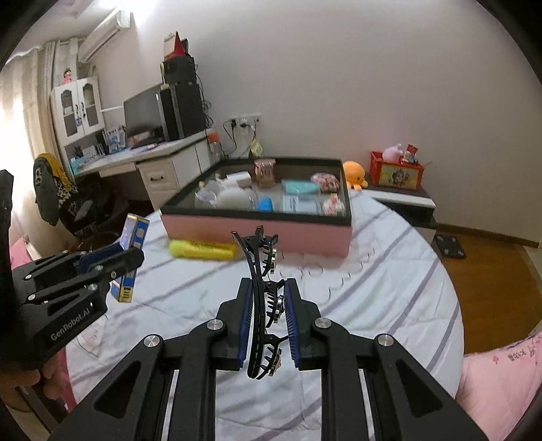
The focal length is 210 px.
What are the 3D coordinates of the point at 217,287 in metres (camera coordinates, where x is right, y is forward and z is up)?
(-0.058, 0.233, -0.064)

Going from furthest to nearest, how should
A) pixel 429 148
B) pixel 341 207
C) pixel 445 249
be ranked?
pixel 445 249 → pixel 429 148 → pixel 341 207

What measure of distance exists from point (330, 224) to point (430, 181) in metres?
1.470

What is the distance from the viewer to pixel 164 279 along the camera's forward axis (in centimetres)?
24.7

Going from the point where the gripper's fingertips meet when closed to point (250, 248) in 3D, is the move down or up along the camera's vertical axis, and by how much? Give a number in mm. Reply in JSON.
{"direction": "up", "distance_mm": 26}

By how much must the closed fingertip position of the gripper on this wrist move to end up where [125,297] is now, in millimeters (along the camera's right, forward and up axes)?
(-126, 19, -21)

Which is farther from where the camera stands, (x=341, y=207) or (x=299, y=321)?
(x=341, y=207)

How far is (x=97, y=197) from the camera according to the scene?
1399mm

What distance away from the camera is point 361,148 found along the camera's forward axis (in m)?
1.188

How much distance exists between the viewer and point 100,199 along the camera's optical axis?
1409 millimetres

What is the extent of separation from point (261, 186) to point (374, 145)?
111.4 cm

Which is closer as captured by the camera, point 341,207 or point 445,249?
point 341,207

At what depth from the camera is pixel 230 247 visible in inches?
10.93

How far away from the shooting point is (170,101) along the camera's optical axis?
0.985m

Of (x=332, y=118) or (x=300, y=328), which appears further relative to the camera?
(x=332, y=118)

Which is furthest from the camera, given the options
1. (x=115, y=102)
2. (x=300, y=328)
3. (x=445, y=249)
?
(x=115, y=102)

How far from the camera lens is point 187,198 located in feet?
1.180

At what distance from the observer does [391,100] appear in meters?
0.933

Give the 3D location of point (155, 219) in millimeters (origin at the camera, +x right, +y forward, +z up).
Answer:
(-221, 376, 26)

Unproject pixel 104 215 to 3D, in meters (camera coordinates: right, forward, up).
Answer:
(-1.420, 1.417, 0.151)

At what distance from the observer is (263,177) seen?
421 mm

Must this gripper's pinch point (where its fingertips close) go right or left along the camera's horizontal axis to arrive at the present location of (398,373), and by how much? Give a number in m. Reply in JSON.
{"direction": "right", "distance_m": 0.039}

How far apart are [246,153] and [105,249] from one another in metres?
1.399

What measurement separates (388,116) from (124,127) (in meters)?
2.283

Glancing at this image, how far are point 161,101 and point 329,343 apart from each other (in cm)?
142.0

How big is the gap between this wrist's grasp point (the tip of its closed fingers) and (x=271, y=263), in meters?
0.017

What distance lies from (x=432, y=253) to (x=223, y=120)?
1480 millimetres
